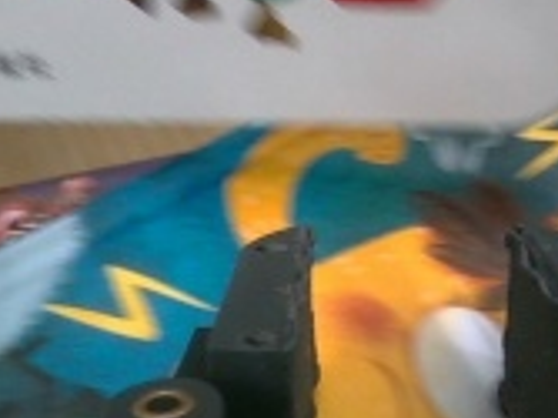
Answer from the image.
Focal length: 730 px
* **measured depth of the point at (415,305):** 4.5 inches
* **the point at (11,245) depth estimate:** 5.4 inches
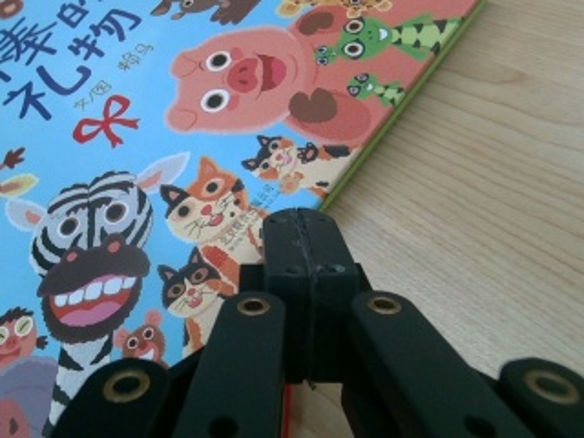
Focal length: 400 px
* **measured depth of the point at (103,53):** 6.2 inches
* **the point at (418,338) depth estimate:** 2.5 inches
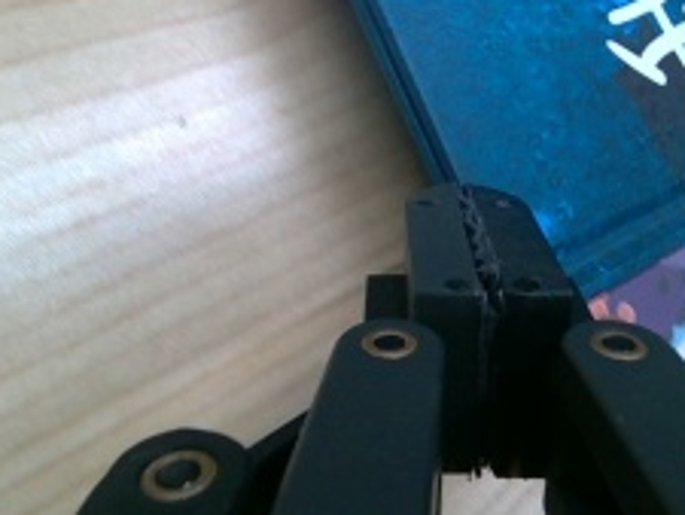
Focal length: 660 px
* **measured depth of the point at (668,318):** 4.5 inches
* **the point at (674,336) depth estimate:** 4.6 inches
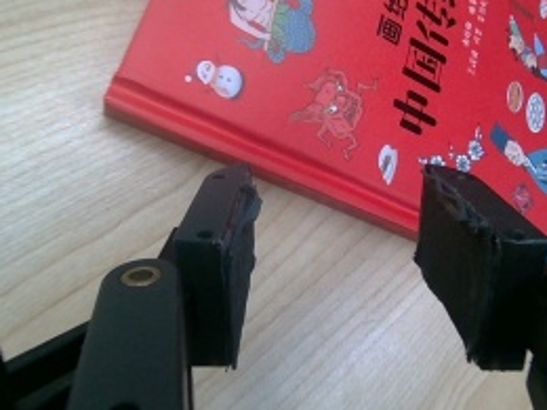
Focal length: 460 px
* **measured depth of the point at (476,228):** 3.0 inches
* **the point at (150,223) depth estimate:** 5.0 inches
